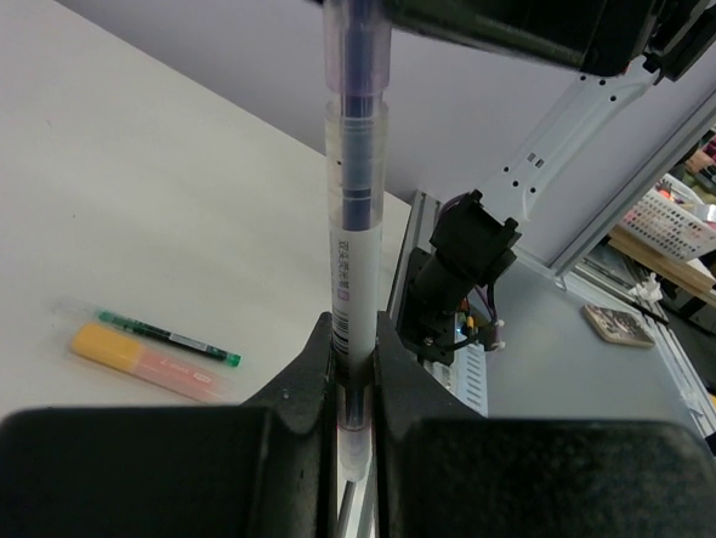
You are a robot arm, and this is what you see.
Q: What's the 3D distance the green pen at 165,335 to the orange pen at 147,361?
A: 33 mm
Q: The spot at 603,101 to the spot at 695,3, how far?
A: 246 mm
Q: Can you tell how far the spot at 509,145 is from the camera?
A: 782 mm
Q: Give me the depth of the orange pen at 147,361.
A: 347 mm
Q: Which has the larger distance to the camera, the spot at 319,28 or the green pen at 165,335?
A: The spot at 319,28
Q: From the camera, how far is the spot at 603,101?
A: 440 mm
Q: How far back from the lens is the spot at 539,400?
A: 570 mm
Q: camera to the spot at 695,3 distance pls
A: 210 mm
